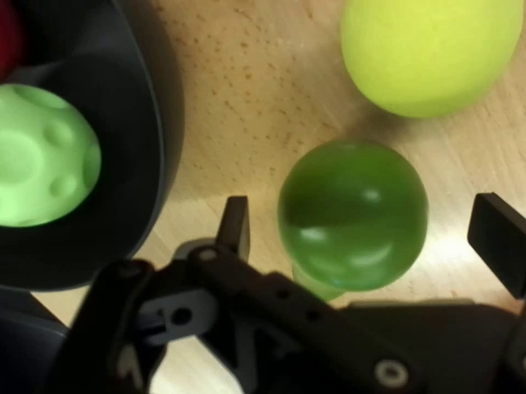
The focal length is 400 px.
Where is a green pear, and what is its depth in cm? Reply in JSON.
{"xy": [353, 214], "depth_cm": 14.8}
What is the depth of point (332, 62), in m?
0.180
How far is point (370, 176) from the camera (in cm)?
14.7
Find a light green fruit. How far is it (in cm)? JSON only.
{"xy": [21, 155], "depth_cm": 16.4}
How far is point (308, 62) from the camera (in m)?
0.182
